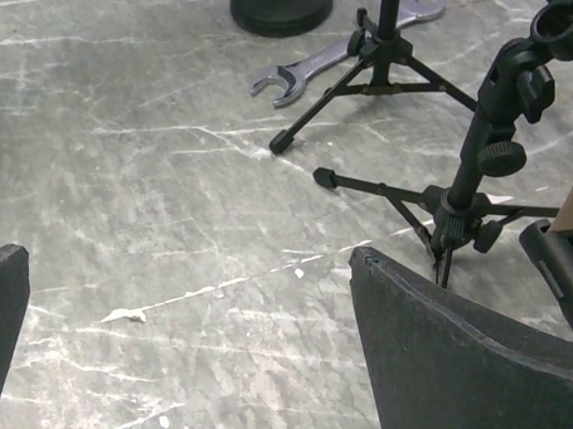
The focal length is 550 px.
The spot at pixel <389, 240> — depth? 43.3 cm.
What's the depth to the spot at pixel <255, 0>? 57.6 cm.
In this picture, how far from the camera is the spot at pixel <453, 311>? 10.1 cm.
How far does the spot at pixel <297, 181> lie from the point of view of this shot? 46.5 cm.
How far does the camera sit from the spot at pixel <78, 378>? 37.8 cm.
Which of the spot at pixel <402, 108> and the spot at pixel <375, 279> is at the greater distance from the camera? The spot at pixel <402, 108>.
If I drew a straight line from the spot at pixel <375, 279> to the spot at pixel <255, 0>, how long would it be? 51.0 cm.
